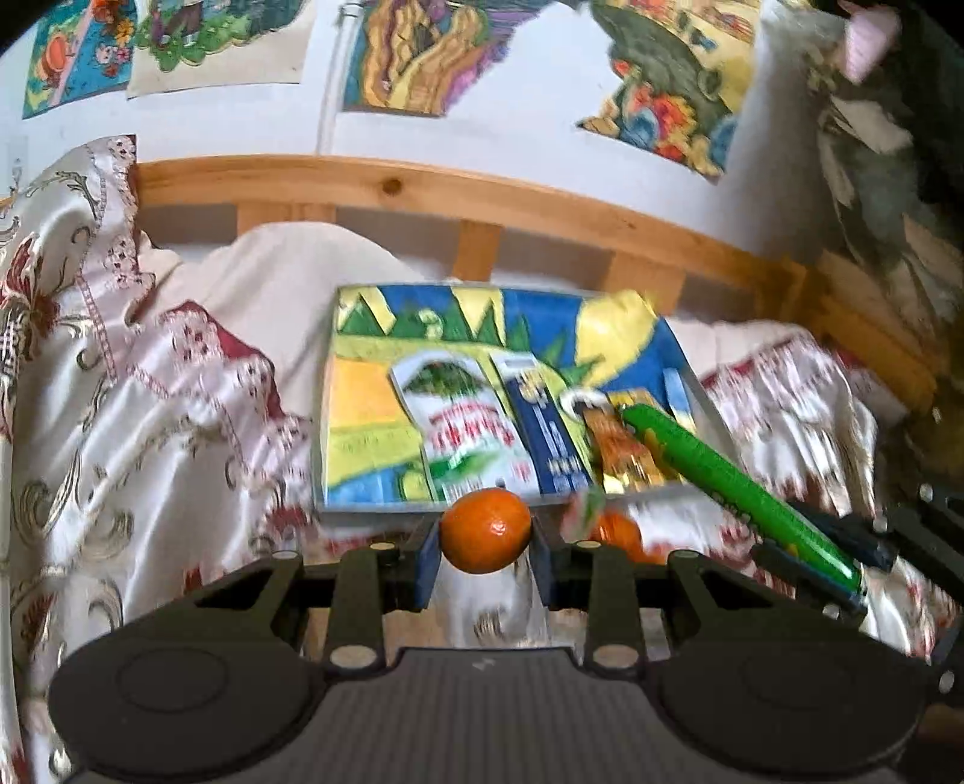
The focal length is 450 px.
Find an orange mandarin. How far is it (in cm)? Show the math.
Pixel: (485, 531)
Opposite edges: (480, 490), (490, 572)
Span in pixels = √((490 − 480)² + (572 − 490)²) = 83 px
Physical span ≈ 2.7 cm
Depth = focal length × physical span / span in pixels = 450 × 2.7 / 83 = 14.6 cm
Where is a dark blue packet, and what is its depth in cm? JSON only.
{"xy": [542, 422], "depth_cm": 37.3}
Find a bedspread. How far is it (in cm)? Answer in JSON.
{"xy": [150, 435], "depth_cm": 23.5}
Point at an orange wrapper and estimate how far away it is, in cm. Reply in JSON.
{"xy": [620, 450], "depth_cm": 36.8}
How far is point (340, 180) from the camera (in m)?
0.415
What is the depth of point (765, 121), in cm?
46.3
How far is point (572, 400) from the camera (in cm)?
41.4
